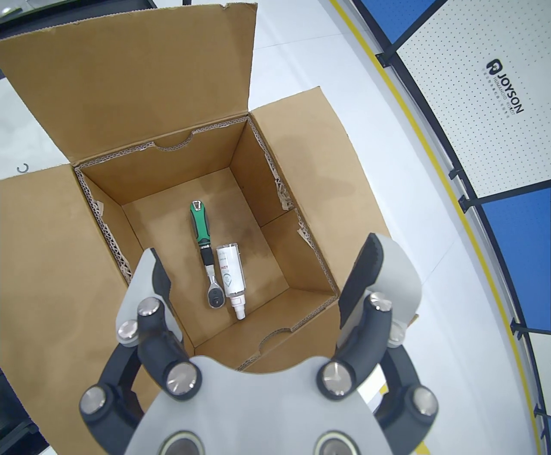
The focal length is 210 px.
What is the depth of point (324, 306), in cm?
29.7
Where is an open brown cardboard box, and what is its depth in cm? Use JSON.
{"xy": [163, 177], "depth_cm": 34.5}
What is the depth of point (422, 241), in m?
1.578
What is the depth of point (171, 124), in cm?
25.0
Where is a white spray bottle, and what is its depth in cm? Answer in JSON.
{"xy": [230, 275], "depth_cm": 36.1}
